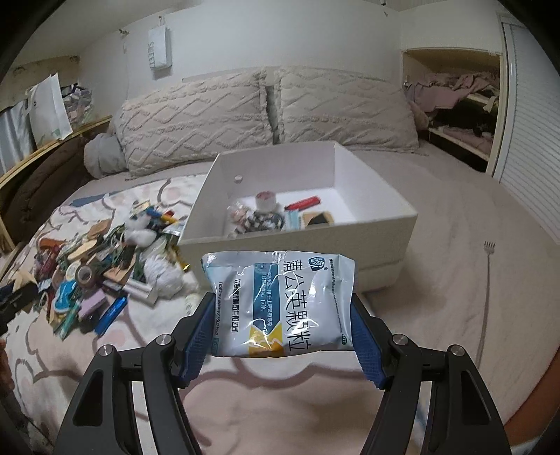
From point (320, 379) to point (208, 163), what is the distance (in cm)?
80.3

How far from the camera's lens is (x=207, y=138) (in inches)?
28.88

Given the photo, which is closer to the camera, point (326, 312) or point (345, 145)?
point (326, 312)

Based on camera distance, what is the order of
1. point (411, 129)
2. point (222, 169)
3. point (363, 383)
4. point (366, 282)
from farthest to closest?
point (411, 129) > point (222, 169) > point (366, 282) > point (363, 383)

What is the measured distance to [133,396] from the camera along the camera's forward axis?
151 mm

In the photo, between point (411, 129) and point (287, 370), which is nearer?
point (287, 370)

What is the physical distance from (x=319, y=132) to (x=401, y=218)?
69.3 centimetres

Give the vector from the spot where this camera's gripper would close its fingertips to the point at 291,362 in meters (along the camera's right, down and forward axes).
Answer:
(0.008, 0.088, 0.068)

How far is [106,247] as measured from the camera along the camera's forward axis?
13.64 inches

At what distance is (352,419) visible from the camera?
0.14 meters

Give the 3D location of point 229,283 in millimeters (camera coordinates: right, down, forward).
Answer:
(-29, 23, 114)

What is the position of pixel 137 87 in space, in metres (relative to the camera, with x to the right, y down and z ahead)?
(-0.892, -0.948, 0.851)

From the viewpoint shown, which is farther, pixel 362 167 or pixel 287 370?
pixel 362 167

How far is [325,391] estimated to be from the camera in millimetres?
168

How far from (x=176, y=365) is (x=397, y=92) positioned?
1192mm

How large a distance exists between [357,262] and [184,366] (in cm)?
20.9

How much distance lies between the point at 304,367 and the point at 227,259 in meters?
0.15

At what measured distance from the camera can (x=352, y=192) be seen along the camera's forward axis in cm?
38.7

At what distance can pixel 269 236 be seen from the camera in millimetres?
196

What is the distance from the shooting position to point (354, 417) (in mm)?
143

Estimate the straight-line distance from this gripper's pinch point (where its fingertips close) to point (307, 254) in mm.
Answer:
32

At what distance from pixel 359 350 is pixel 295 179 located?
1.432 feet

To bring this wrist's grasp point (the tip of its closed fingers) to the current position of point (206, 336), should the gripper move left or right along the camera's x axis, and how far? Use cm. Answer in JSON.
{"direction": "left", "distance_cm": 3.6}

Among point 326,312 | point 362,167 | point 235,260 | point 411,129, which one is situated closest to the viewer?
point 326,312

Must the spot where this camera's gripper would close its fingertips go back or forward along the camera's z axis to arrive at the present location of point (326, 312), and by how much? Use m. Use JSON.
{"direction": "back", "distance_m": 0.030}

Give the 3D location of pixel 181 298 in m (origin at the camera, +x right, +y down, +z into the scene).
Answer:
(-0.141, 0.081, 0.273)

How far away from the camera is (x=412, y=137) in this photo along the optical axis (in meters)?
0.78
